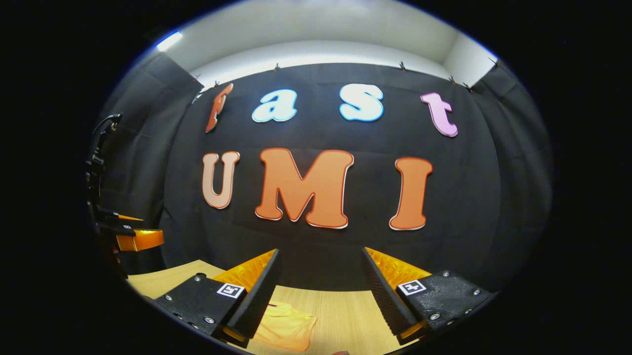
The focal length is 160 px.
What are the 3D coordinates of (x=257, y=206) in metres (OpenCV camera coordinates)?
(-0.227, 0.108, 0.565)

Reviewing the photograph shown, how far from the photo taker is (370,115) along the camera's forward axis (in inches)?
20.65

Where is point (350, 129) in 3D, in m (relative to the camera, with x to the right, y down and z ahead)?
(0.119, -0.212, 0.531)

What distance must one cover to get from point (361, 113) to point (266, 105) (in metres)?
0.404

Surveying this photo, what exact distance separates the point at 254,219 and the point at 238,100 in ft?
2.148

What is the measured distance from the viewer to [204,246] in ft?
1.822

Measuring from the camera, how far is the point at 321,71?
1.902 feet

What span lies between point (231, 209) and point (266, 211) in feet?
0.561

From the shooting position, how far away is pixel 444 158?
466mm

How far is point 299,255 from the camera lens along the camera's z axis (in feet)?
1.761

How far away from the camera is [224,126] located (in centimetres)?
61.8

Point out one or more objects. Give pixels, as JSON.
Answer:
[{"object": "folded shirt", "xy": [288, 331]}]

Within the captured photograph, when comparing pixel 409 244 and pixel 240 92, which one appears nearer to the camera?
pixel 409 244

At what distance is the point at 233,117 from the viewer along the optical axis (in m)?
0.620

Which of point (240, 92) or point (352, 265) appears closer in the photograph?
point (352, 265)

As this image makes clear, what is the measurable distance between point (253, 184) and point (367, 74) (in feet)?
2.468

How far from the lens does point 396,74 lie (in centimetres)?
52.7
